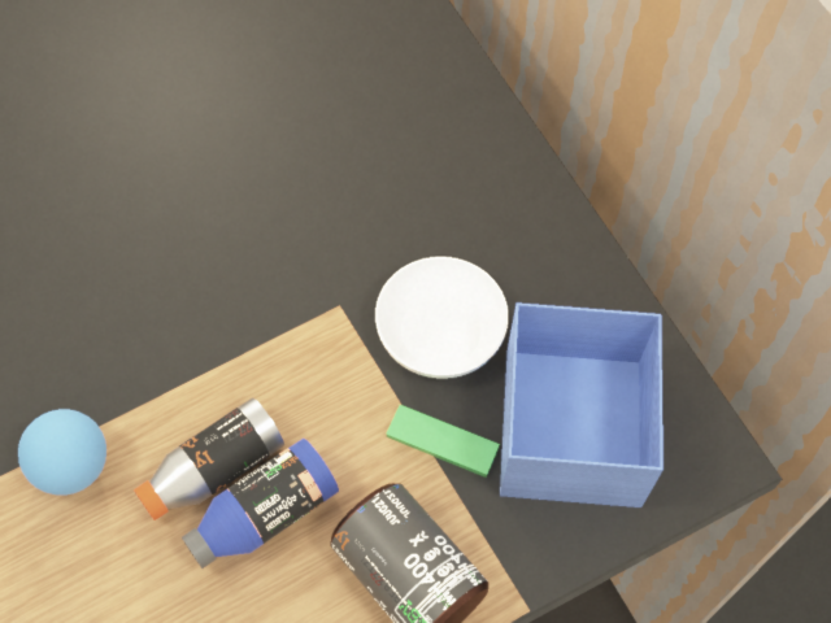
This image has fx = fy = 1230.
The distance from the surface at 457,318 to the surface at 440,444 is 12.0 cm.
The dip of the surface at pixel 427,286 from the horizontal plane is 41°.
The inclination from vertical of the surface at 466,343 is 90°.
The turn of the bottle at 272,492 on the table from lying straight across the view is 37°.
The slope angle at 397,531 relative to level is 5°.
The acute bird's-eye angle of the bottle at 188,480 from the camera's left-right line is 37°.
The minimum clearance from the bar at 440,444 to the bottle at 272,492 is 6.3 cm.
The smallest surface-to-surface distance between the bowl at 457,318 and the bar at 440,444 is 3.0 cm.
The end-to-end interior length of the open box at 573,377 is 12.9 cm.
